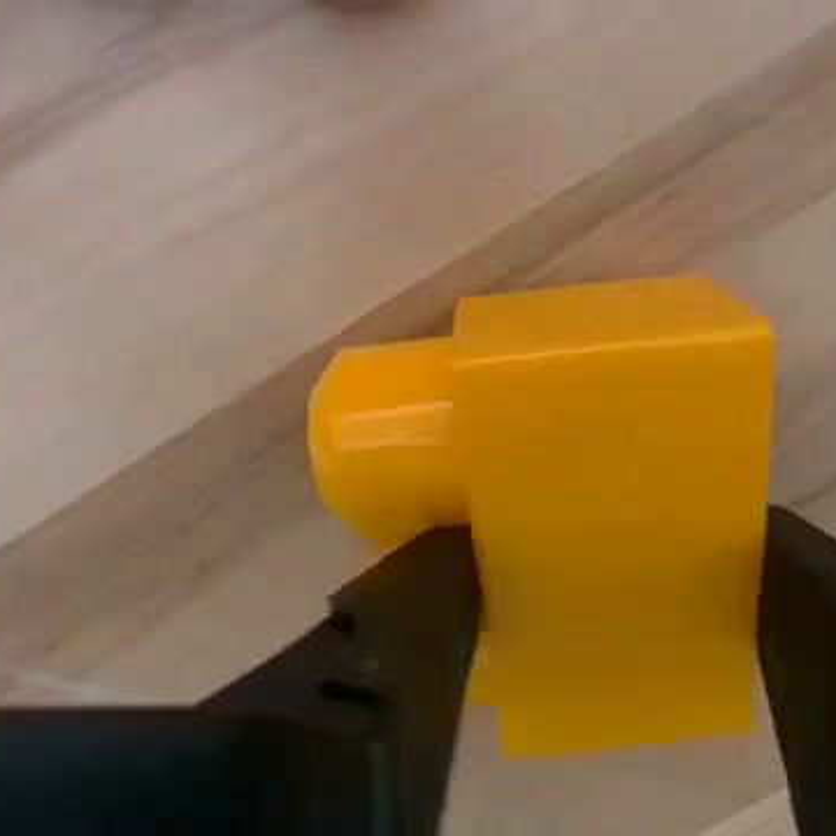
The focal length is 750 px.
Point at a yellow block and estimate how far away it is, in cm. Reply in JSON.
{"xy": [609, 488], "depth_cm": 8.9}
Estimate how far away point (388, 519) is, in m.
0.095
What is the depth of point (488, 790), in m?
0.139
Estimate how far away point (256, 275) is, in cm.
9.7
